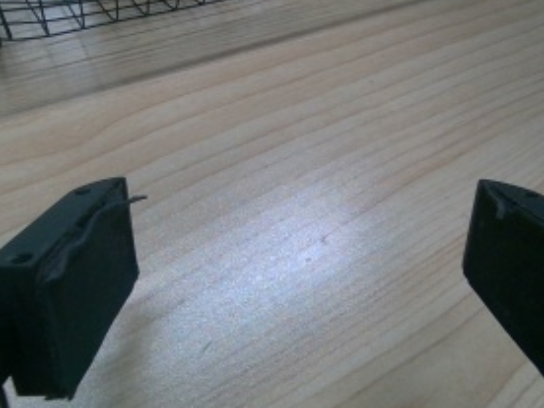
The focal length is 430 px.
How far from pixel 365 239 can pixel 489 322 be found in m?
0.047

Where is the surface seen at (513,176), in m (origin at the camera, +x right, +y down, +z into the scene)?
(0.098, -0.011, 0.173)

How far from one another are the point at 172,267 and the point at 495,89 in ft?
0.561

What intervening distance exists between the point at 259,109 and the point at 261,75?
0.065 feet

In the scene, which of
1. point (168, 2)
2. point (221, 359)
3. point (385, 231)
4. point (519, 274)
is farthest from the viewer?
point (168, 2)

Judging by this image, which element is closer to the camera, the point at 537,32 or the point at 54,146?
the point at 54,146

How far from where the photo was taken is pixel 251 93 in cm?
17.3

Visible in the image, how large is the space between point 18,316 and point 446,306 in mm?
118

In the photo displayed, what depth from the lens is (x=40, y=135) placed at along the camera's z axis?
0.146 metres

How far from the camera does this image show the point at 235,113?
0.543 feet

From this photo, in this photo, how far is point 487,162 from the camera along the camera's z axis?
0.174 metres

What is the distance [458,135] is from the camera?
0.180 meters

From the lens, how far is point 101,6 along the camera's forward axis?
0.185 meters

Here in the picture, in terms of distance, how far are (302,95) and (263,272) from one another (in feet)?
0.267

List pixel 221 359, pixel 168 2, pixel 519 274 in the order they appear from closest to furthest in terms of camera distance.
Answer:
pixel 519 274
pixel 221 359
pixel 168 2

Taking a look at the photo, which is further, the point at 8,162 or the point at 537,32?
the point at 537,32

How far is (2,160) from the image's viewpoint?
13.8cm

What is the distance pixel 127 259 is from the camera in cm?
9.9

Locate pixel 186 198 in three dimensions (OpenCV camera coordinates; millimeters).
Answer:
(-28, -2, 142)

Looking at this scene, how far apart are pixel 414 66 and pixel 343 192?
0.286 feet

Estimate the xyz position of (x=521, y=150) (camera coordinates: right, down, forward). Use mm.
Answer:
(107, -23, 182)

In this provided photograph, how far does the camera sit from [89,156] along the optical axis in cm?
14.4

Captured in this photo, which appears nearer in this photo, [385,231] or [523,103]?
[385,231]
